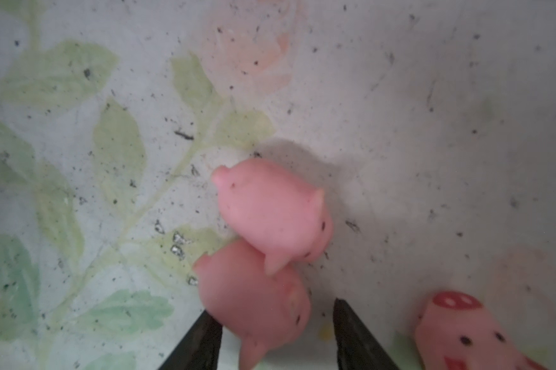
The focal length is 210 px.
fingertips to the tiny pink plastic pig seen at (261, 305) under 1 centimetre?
no
